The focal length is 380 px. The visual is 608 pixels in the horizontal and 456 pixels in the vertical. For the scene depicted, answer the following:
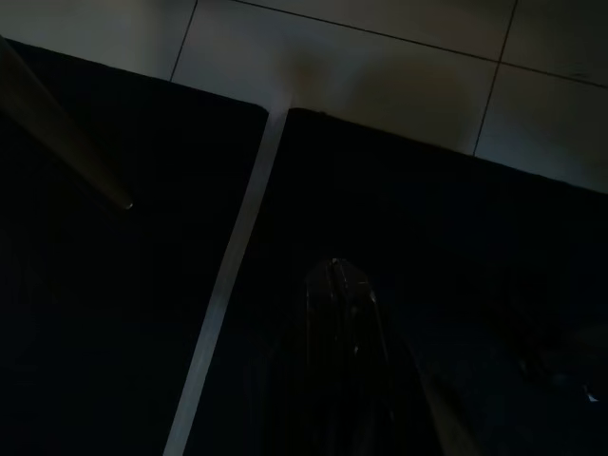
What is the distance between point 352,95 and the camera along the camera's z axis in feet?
2.303

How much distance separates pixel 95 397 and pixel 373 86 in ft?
2.451

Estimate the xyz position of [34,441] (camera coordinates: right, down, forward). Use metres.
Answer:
(-0.479, 0.376, 0.660)

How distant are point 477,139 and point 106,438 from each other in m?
0.837

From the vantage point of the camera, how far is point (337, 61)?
2.337ft

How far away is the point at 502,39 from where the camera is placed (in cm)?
70.1

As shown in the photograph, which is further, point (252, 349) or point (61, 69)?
point (61, 69)

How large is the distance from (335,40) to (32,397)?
33.56 inches

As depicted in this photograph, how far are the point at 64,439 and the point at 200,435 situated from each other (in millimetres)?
245

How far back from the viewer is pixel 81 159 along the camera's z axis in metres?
0.538

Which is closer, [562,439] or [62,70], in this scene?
[562,439]

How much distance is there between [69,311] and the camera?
684 millimetres

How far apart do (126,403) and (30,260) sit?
31.9cm

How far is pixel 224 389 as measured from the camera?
0.649 meters

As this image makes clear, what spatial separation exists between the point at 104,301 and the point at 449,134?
69.2cm

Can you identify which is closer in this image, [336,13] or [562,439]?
[562,439]

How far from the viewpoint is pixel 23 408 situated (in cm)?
66.8

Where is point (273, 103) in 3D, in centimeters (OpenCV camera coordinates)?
(-6.4, -23.0, 70.9)

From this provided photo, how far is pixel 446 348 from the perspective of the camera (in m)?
0.635

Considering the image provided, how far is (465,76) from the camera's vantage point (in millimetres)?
697

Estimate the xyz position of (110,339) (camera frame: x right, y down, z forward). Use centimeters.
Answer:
(-35.1, 20.1, 67.3)
